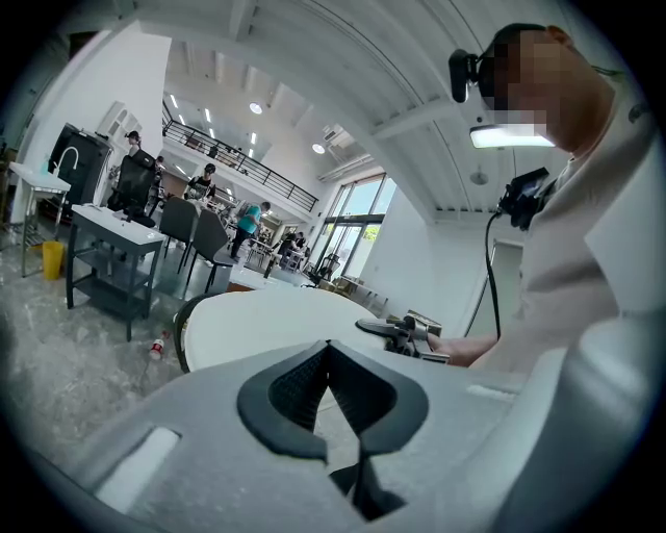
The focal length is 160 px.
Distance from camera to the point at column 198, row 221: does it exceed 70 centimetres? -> Yes.
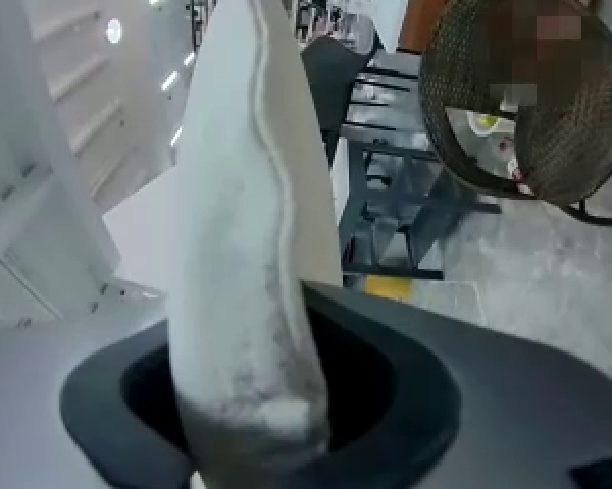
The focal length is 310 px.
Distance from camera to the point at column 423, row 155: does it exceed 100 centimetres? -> Yes.
